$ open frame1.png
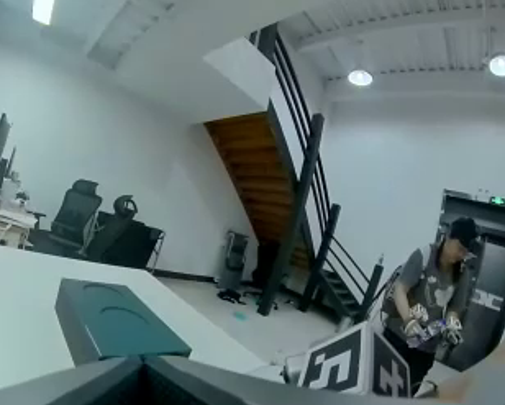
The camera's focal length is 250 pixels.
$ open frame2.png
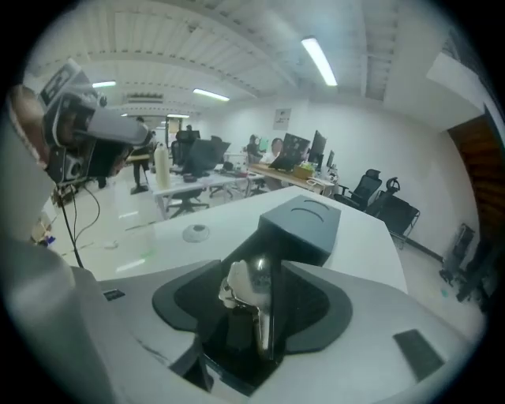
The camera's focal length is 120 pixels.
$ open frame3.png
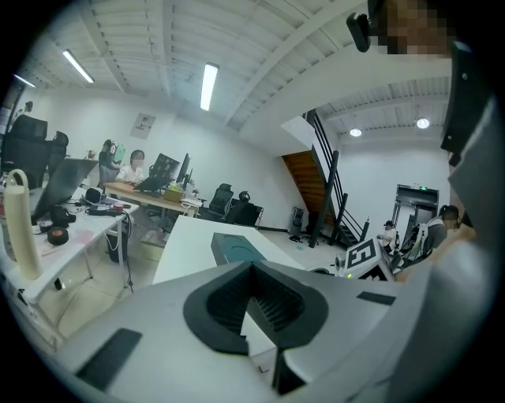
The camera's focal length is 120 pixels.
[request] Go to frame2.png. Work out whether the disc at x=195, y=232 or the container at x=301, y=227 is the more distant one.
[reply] The disc
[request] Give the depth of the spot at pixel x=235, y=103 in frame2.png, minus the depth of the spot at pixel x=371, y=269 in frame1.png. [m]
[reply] -2.07 m
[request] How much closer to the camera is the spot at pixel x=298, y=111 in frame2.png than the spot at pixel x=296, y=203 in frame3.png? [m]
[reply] 2.85 m
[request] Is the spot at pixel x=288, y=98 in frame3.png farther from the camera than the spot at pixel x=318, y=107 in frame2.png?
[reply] No
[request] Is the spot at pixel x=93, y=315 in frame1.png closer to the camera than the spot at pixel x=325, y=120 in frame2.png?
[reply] Yes
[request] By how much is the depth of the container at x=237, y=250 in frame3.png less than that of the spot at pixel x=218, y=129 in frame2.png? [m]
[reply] 4.88 m
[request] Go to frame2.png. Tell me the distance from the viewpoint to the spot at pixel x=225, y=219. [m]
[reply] 0.38 m
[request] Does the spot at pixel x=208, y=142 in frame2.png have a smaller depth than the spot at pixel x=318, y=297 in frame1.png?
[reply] Yes
